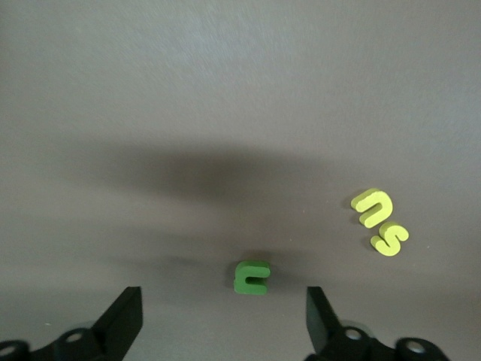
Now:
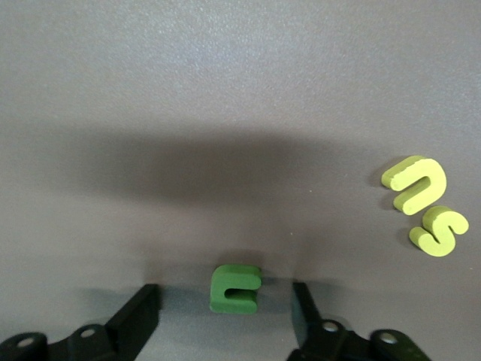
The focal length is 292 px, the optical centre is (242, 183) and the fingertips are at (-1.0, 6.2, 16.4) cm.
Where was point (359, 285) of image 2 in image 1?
[338, 277]
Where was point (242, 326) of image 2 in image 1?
[255, 302]
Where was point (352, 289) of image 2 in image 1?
[333, 279]
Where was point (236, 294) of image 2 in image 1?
[253, 280]
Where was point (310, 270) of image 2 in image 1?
[304, 266]
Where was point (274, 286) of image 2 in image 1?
[278, 275]
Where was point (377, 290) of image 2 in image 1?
[350, 280]
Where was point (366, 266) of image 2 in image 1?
[341, 263]
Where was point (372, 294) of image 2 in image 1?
[346, 283]
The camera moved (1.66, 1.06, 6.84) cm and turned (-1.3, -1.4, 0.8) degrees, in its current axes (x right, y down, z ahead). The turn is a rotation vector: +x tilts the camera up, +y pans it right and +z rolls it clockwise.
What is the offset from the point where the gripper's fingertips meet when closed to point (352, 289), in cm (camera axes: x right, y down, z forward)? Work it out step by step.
Match in image 1: (333, 279)
Lens distortion: small
With the camera's turn undone = (333, 279) rotated by (1.3, 1.4, -0.8) degrees = (341, 271)
Shift in y = 271 − 289 = -18 px
Pixels from centre = 271 − 183 = 88 px
Depth = (focal length × move down − pixels from centre × move ahead) ÷ shift = (292 × 1.06 − 88 × 6.84) ÷ (-18) = (309.52 − 601.92) ÷ (-18) = -292.4 ÷ (-18) = 16.2 cm
Right of the camera = (x − centre x) × depth ÷ focal length = (352 − 242) × 16.2 ÷ 292 = 6.1 cm
Down from the camera = (y − centre y) × depth ÷ focal length = (289 − 183) × 16.2 ÷ 292 = 5.9 cm
Offset = (right, down, depth) − fingertips = (6.1, 5.9, 16.2) − (-1.0, 6.2, 16.4) = (7.1, -0.3, -0.2) cm
If I closed now, would that point be between the fingertips? no
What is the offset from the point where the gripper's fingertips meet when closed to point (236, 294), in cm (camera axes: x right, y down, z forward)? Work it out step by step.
Match in image 1: (253, 280)
Lens distortion: small
With the camera's turn undone = (253, 280) rotated by (1.3, 1.4, -0.8) degrees = (261, 273)
Shift in x = 261 − 236 = 25 px
Pixels from centre = 261 − 242 = 19 px
Depth = (focal length × move right − pixels from centre × move ahead) ÷ shift = (292 × 1.66 − 19 × 6.84) ÷ 25 = (484.72 − 129.96) ÷ 25 = 354.76 ÷ 25 = 14.2 cm
Right of the camera = (x − centre x) × depth ÷ focal length = (236 − 242) × 14.2 ÷ 292 = -0.3 cm
Down from the camera = (y − centre y) × depth ÷ focal length = (294 − 183) × 14.2 ÷ 292 = 5.4 cm
Offset = (right, down, depth) − fingertips = (-0.3, 5.4, 14.2) − (-1.0, 6.2, 16.4) = (0.7, -0.8, -2.2) cm
If I closed now, would that point be between the fingertips? maybe
